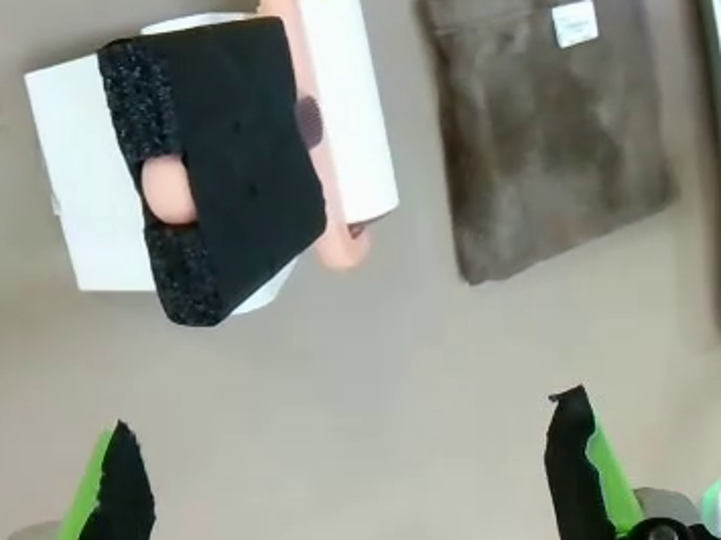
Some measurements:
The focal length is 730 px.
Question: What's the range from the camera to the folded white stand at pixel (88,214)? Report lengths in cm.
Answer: 29.9 centimeters.

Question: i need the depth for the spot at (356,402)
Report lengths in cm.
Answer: 40.0 centimeters.

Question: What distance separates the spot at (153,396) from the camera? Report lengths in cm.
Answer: 34.8 centimeters.

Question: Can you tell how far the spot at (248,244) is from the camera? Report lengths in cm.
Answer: 20.9 centimeters.

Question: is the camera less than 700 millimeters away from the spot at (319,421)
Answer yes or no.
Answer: Yes.

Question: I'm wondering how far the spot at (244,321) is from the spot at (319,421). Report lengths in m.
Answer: 0.074 meters.

